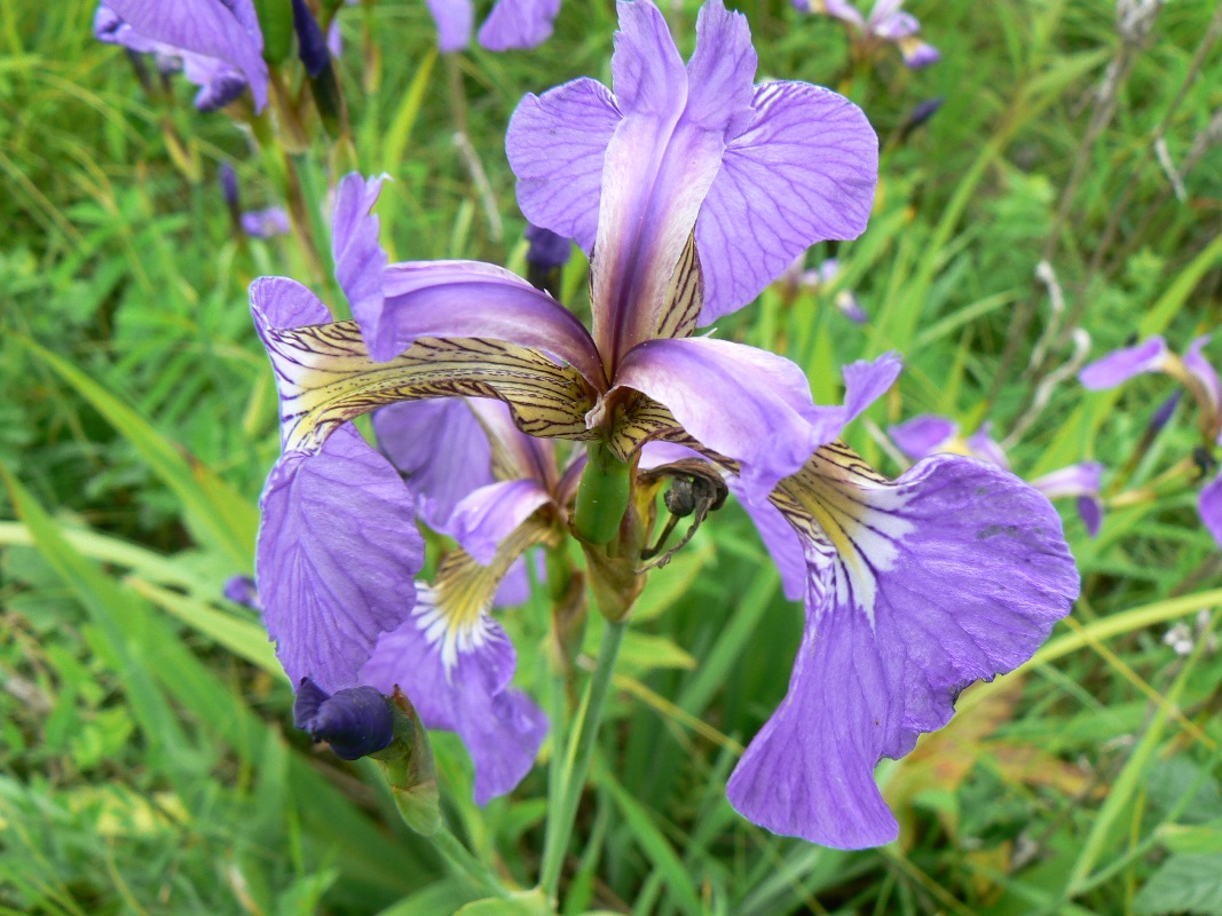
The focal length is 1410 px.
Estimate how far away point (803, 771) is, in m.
0.145
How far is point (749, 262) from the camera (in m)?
0.162
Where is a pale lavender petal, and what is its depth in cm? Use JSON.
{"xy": [900, 639], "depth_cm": 14.1}
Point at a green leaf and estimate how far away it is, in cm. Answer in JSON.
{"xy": [172, 467], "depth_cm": 25.5}
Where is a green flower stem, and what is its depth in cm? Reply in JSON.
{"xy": [578, 760], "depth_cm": 17.8}
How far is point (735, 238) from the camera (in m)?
0.162
